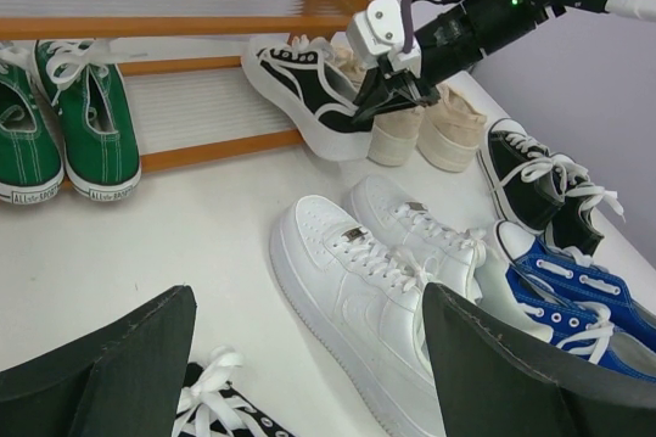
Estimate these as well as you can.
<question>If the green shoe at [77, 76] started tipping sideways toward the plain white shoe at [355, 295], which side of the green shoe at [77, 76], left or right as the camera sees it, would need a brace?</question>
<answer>Right.</answer>
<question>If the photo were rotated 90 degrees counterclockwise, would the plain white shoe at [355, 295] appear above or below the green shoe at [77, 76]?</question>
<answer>Above.</answer>
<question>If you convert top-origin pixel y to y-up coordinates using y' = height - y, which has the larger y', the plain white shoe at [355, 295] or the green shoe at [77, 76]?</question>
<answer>The green shoe.</answer>
